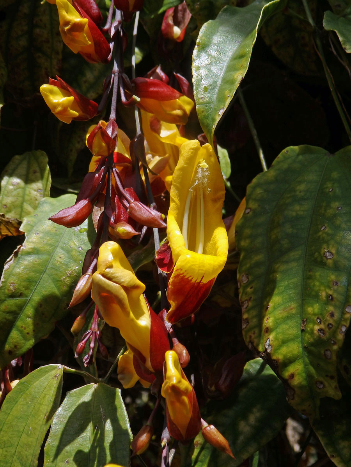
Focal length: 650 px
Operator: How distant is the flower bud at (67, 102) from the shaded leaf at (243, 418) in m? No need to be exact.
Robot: I get 0.12 m.
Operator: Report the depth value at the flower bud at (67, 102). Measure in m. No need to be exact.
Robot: I'd estimate 0.20 m.
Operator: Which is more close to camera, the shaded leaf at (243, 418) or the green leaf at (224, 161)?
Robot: the shaded leaf
